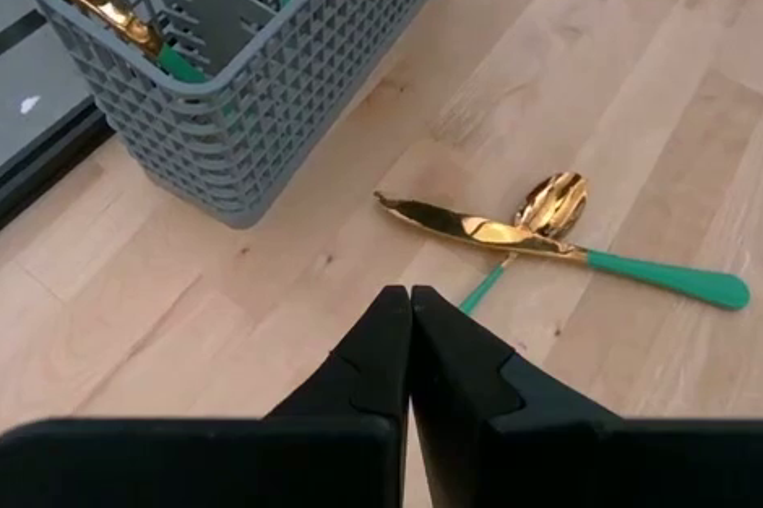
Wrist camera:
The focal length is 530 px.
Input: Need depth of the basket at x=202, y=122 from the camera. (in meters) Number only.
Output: 0.231
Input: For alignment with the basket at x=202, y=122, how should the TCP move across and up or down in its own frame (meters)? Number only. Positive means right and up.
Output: (-0.082, +0.017)
